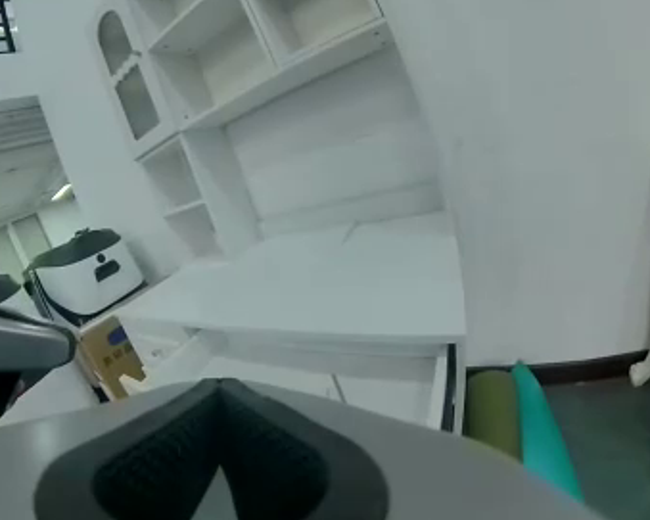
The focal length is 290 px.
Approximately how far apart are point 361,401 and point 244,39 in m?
1.12

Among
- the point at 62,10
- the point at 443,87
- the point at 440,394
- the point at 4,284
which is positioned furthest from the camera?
the point at 62,10

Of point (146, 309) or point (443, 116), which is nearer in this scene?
point (443, 116)

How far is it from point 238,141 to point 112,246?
0.96m

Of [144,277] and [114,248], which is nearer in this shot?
[114,248]

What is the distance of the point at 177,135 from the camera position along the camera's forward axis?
0.83 m

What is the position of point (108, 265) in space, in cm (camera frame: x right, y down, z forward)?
(-113.7, 4.9, 125.4)

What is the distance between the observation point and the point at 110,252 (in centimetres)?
127.9

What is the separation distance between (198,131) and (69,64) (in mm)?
1319

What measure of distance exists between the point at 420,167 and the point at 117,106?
1116 mm

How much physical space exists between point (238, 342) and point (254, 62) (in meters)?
0.93

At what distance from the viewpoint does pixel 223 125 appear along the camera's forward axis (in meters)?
1.02

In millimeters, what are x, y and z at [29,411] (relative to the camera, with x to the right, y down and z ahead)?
(-1140, 688, 715)

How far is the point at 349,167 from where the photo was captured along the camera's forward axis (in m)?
0.96

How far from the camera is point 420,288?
1.830ft

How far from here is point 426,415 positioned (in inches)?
17.95

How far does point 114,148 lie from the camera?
126.2cm

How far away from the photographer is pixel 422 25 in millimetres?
546

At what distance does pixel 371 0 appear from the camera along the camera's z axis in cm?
53.2

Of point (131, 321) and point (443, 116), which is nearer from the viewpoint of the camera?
point (443, 116)

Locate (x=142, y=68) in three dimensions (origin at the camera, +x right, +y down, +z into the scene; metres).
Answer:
(-0.575, -0.670, 0.730)

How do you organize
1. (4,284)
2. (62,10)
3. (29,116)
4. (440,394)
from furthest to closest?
(29,116) > (62,10) > (4,284) > (440,394)

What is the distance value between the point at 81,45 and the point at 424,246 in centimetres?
198.6
